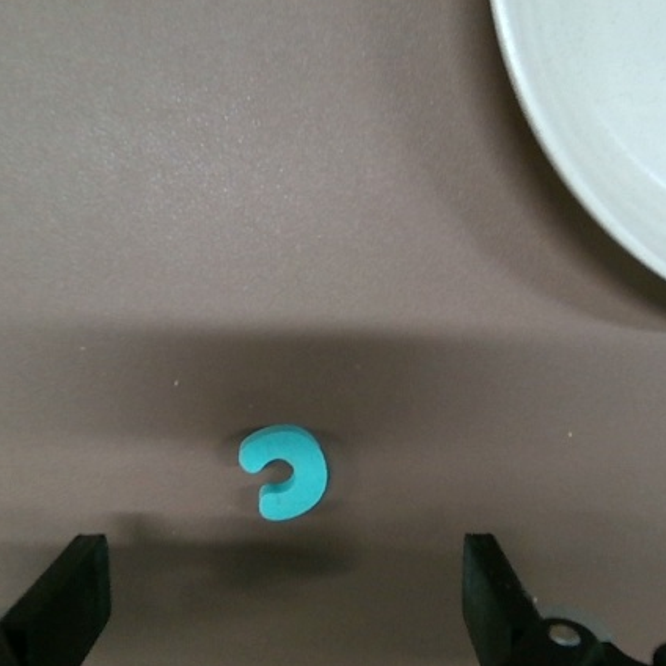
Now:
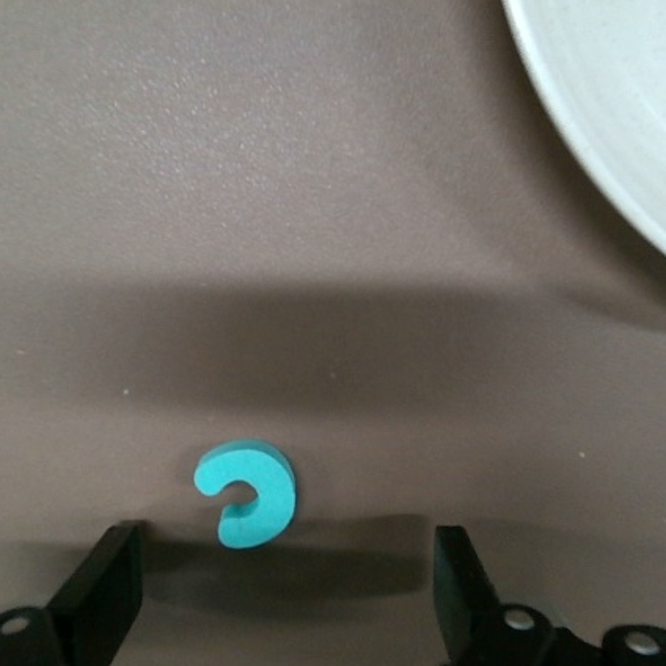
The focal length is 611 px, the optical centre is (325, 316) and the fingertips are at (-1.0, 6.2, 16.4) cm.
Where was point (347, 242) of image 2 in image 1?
[370, 251]
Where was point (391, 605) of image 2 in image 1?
[415, 584]
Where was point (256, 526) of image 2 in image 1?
[292, 501]
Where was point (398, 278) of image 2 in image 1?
[413, 283]
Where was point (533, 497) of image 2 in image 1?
[538, 485]
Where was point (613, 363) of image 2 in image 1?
[595, 356]
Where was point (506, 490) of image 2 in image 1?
[514, 479]
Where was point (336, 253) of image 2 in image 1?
[361, 261]
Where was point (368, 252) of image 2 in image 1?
[387, 259]
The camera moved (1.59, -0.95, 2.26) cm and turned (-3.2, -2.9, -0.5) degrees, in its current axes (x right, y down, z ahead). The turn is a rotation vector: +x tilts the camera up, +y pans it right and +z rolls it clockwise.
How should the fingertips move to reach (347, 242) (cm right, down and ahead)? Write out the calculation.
Match in image 1: (370, 251)
Lens distortion: small
Without the rotation = (370, 251) rotated by (3.2, 2.9, 0.5) degrees = (402, 216)
Disparity in x = 402 - 347 = 55 px
Pixels from centre = 402 - 325 = 77 px
Depth = (focal length × move right - pixels from centre × move ahead) / disparity = (611 × 1.59 - 77 × 2.26) / 55 = (971.49 - 174.02) / 55 = 797.47 / 55 = 14.5 cm
Right of the camera = (x - centre x) × depth / focal length = (347 - 325) × 14.5 / 611 = 0.5 cm
Down from the camera = (y - centre y) × depth / focal length = (242 - 316) × 14.5 / 611 = -1.8 cm
From the fingertips = (right, down, depth) - fingertips = (0.5, -1.8, 14.5) - (-1.0, 6.2, 16.4) = (1.5, -8.0, -1.9) cm
Between the fingers? no
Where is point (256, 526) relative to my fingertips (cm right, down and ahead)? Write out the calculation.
Match in image 1: (292, 501)
Lens distortion: small
Without the rotation = (292, 501) rotated by (3.2, 2.9, 0.5) degrees = (322, 464)
Disparity in x = 322 - 256 = 66 px
Pixels from centre = 322 - 325 = -3 px
Depth = (focal length × move right - pixels from centre × move ahead) / disparity = (611 × 1.59 - (-3) × 2.26) / 66 = (971.49 - (-6.78)) / 66 = 978.27 / 66 = 14.8 cm
Right of the camera = (x - centre x) × depth / focal length = (256 - 325) × 14.8 / 611 = -1.7 cm
Down from the camera = (y - centre y) × depth / focal length = (526 - 316) × 14.8 / 611 = 5.1 cm
From the fingertips = (right, down, depth) - fingertips = (-1.7, 5.1, 14.8) - (-1.0, 6.2, 16.4) = (-0.7, -1.1, -1.6) cm
Between the fingers? maybe
